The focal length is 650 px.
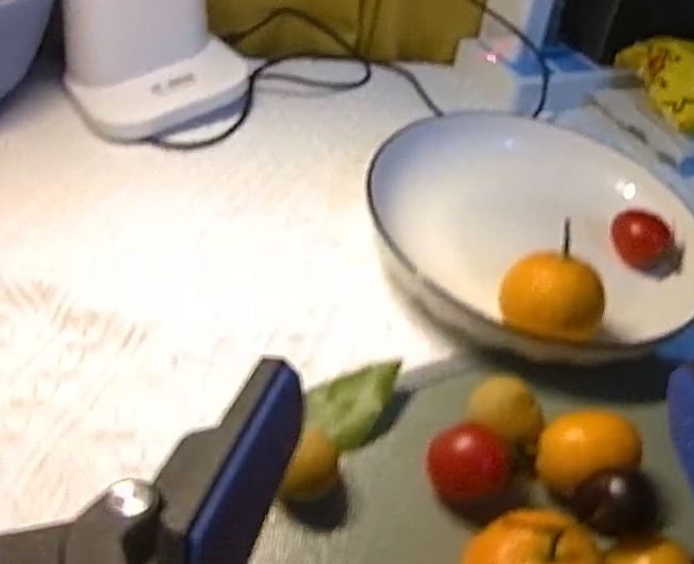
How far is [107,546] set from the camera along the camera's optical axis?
73mm

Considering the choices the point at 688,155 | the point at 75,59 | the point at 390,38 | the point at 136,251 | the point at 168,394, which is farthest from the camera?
the point at 390,38

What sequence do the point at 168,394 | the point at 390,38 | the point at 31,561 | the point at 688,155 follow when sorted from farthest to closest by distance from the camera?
the point at 390,38, the point at 688,155, the point at 168,394, the point at 31,561

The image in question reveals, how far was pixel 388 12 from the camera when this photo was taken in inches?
16.89

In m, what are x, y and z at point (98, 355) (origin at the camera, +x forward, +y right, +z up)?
(0.237, -0.097, -0.030)

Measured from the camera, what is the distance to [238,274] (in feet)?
0.922

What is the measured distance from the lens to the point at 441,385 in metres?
0.249

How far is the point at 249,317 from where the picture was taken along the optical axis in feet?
0.865

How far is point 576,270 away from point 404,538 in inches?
4.79

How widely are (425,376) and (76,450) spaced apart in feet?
0.441

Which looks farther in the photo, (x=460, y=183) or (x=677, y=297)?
(x=460, y=183)

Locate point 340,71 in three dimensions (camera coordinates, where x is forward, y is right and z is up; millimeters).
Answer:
(436, -7, 145)

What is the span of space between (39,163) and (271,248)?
0.137 metres

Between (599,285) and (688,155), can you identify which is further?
(688,155)

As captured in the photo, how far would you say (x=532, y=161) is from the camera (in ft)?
1.170

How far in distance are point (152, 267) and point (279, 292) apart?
57mm

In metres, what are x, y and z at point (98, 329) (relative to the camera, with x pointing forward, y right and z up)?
(0.245, -0.100, -0.020)

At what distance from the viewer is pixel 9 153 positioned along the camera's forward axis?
1.028 ft

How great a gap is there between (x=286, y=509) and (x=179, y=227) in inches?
5.75

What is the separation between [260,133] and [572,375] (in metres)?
0.218

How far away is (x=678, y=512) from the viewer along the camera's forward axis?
0.690 ft

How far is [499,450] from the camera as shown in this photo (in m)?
0.201

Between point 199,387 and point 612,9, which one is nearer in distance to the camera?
point 199,387
